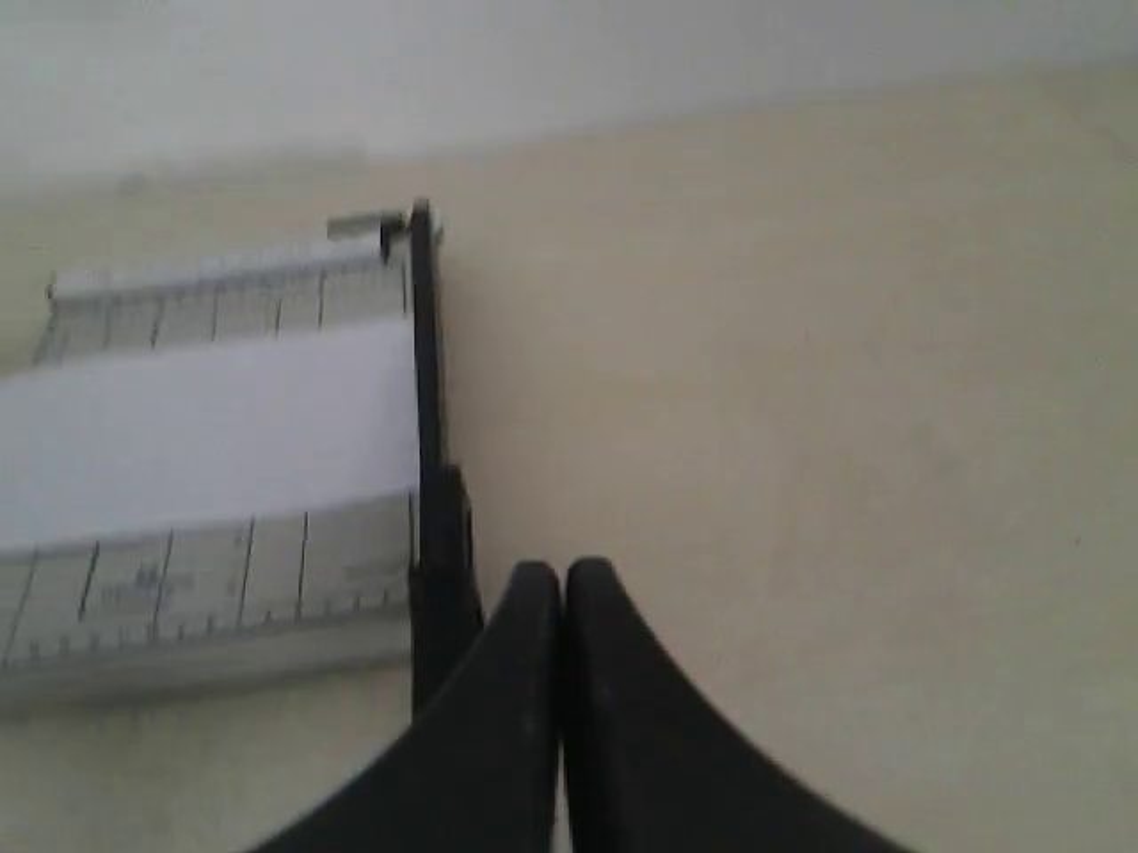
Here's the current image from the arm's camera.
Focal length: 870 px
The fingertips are 8 inches off the table.
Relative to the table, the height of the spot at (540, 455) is 0 inches.
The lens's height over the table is 12 inches.
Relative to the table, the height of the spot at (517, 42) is 3 inches.
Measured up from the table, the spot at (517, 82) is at 2 inches.
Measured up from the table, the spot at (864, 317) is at 0 inches.
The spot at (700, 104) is 1 inch above the table.
